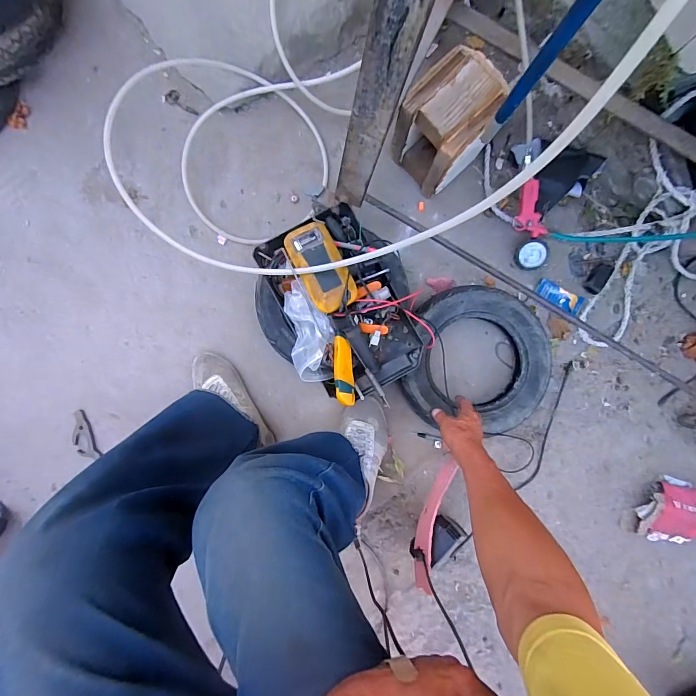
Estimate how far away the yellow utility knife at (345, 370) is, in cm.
69.4
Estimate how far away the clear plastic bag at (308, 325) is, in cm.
68.3
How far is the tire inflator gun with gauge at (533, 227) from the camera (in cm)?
80.2
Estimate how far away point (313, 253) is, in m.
0.652
